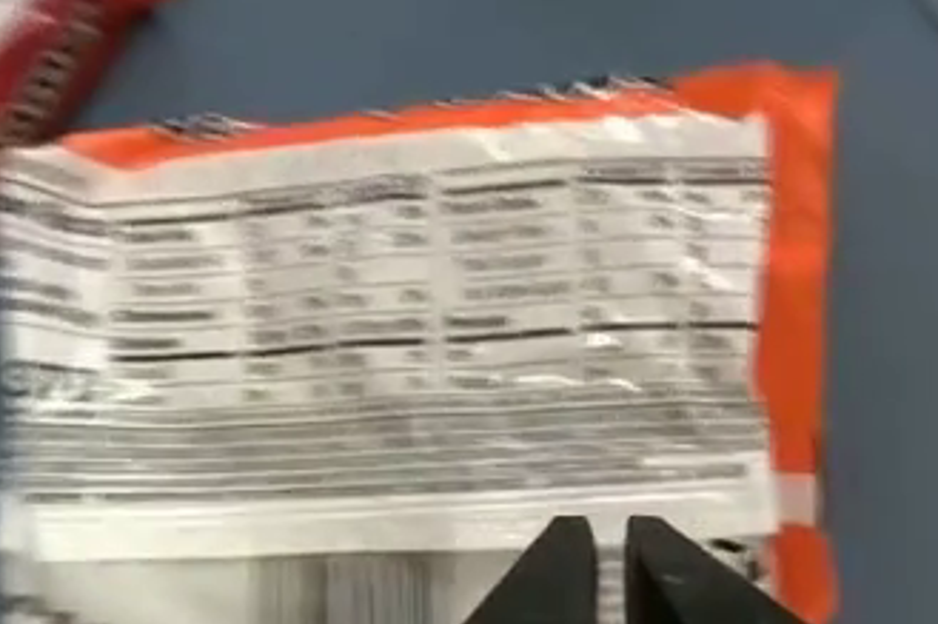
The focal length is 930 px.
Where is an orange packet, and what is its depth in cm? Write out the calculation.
Location: (414, 388)
Endpoints: (0, 437), (819, 432)
Size in pixels = √((819 − 0)² + (437 − 432)²) = 819 px
Physical size ≈ 11.9 cm
Depth = focal length × physical size / size in pixels = 930 × 11.9 / 819 = 13.5 cm
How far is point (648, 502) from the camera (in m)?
0.128
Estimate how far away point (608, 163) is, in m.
0.132
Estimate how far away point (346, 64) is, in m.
0.169
